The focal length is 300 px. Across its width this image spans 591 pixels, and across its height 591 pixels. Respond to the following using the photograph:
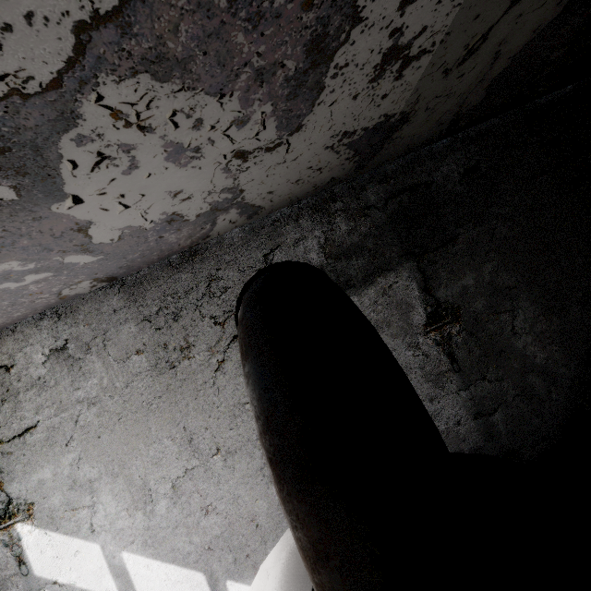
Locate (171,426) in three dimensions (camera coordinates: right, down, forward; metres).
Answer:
(-2.12, 2.23, 5.05)

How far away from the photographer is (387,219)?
17.5 feet

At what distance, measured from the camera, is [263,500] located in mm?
5031

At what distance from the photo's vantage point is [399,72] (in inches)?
116

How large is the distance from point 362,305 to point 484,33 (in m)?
3.68

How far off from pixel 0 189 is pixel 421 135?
529 centimetres

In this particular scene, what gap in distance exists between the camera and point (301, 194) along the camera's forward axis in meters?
5.02

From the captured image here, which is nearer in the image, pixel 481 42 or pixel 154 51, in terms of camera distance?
pixel 154 51

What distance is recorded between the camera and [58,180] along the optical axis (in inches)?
93.7

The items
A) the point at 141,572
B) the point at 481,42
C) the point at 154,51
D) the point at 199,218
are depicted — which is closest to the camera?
the point at 154,51

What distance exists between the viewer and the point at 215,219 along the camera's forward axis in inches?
176

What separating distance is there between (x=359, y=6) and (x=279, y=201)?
118 inches

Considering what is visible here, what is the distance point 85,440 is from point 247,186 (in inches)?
197

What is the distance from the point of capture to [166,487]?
197 inches

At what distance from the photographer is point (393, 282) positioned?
5289mm

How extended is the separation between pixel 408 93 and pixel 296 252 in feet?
9.01

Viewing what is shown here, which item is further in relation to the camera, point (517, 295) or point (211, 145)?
point (517, 295)

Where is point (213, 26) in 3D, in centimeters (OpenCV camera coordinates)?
(-48, -159, 174)

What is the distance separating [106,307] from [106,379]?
1.25 metres

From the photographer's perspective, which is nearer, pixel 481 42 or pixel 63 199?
pixel 63 199

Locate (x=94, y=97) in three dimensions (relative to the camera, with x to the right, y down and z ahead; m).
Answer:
(-1.26, -1.24, 1.85)

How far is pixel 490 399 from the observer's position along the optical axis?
5.23m

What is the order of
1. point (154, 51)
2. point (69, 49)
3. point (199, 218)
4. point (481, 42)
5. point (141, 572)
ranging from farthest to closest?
1. point (141, 572)
2. point (199, 218)
3. point (481, 42)
4. point (154, 51)
5. point (69, 49)
